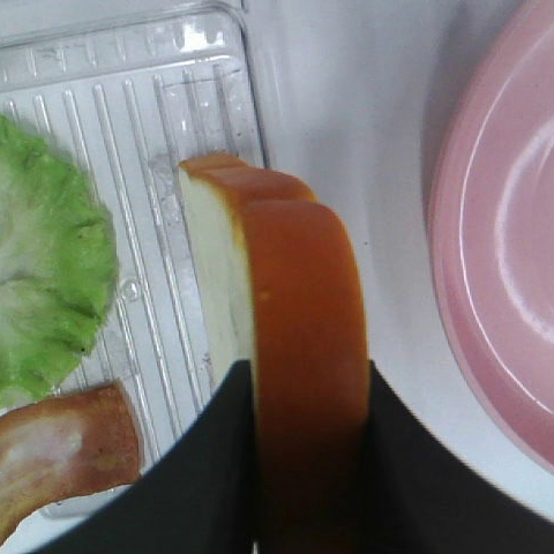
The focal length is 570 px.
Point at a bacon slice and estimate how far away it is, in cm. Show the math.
Position in the image: (55, 449)
Edges: (0, 418), (44, 504)
Apparent size = sqrt((44 - 0)**2 + (504 - 418)**2) = 97 px
Actual size ~ 4.1 cm
Depth = focal length * actual size / apparent size = 570 * 4.1 / 97 = 24.1 cm
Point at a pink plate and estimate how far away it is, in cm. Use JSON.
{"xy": [551, 199], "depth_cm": 20.8}
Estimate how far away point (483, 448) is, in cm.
23.6
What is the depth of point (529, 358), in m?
0.219
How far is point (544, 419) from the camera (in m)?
0.218
